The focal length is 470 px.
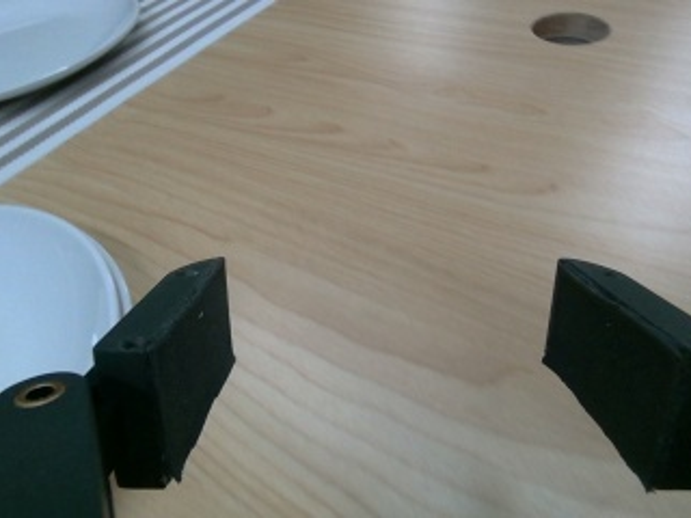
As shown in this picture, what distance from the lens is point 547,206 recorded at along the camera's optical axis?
208mm

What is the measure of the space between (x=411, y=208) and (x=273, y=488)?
0.427 feet

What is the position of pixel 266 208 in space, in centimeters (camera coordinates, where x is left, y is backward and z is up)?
(3.8, -22.8, 2.5)

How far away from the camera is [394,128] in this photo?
259mm

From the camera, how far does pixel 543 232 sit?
0.652 feet

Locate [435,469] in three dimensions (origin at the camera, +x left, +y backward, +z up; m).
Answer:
(-0.027, -0.143, -0.064)

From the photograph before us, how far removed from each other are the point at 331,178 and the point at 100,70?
0.754ft

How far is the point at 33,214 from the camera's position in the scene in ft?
0.673

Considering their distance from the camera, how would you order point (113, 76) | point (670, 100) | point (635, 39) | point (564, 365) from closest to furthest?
1. point (564, 365)
2. point (670, 100)
3. point (635, 39)
4. point (113, 76)

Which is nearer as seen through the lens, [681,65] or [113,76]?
[681,65]

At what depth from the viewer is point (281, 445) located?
15.3 cm

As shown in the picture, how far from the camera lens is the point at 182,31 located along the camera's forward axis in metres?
0.379

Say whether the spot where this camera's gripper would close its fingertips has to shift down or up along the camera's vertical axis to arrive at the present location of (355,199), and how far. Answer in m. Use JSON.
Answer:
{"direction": "up", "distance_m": 0.035}

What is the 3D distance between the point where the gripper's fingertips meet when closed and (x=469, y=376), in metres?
0.067

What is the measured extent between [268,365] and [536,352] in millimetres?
96

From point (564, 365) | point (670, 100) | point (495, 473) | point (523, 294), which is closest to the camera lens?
point (564, 365)

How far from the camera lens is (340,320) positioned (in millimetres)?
182

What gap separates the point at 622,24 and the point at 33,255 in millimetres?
369

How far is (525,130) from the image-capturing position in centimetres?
24.5

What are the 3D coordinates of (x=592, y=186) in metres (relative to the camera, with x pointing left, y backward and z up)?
(-0.113, -0.212, 0.033)

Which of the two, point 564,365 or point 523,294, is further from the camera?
point 523,294

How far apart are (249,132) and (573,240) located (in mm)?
182

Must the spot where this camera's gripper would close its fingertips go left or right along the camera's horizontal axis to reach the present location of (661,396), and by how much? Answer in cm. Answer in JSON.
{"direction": "right", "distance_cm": 3.6}

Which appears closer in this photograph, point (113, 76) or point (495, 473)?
point (495, 473)

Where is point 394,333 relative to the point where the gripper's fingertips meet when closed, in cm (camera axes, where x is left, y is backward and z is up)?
(-0.8, -6.3, -2.1)

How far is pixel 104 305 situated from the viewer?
173 mm

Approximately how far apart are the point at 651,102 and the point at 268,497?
0.266 metres
